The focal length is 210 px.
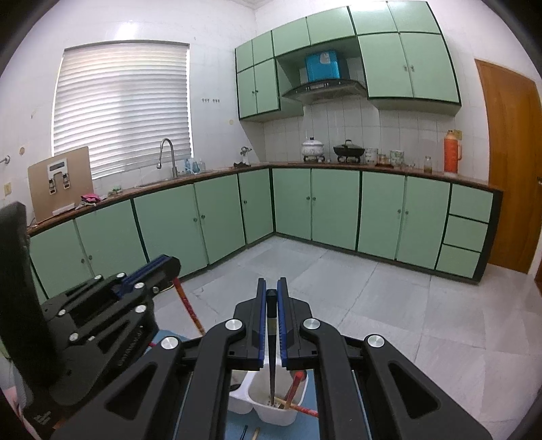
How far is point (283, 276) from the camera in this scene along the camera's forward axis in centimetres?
158.0

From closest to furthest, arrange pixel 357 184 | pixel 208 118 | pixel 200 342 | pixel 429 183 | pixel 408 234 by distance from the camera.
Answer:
pixel 200 342, pixel 429 183, pixel 408 234, pixel 357 184, pixel 208 118

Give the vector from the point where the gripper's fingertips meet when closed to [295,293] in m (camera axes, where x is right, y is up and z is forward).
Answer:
(0.161, -0.396, 1.232)

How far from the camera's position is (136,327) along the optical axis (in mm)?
84

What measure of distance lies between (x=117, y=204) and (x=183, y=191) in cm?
50.7

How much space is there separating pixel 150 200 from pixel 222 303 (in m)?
0.854

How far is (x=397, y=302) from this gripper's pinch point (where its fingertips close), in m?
1.368

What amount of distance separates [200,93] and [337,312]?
2.393 meters

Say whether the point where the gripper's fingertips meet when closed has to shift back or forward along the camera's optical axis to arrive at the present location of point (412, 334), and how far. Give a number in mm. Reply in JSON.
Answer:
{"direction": "forward", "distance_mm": 722}

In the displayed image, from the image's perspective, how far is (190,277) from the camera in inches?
63.74

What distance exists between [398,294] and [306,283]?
686 mm

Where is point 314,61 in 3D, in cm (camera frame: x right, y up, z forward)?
(43.7, 169.3, 153.7)

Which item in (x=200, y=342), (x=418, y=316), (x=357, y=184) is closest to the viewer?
(x=200, y=342)

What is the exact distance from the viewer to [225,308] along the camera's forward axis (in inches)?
49.29

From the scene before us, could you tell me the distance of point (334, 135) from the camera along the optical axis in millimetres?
2033

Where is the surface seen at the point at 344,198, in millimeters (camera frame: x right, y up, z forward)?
(615, 271, 1665)

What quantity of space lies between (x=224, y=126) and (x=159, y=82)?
0.943 meters

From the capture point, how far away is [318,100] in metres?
1.922

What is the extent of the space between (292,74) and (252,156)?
3.882 ft

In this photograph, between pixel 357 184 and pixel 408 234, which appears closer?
pixel 408 234

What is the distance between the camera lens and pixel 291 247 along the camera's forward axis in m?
2.043

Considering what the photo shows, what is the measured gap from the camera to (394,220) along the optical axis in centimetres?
141.9

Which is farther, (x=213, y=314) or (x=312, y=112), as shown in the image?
(x=312, y=112)

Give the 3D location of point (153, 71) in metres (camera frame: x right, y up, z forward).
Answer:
(-1.153, 1.554, 1.338)

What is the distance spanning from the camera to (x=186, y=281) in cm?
154.7

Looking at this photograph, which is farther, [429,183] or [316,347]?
[429,183]

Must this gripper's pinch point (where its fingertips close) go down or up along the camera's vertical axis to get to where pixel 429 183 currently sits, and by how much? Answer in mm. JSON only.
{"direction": "up", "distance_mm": 367}
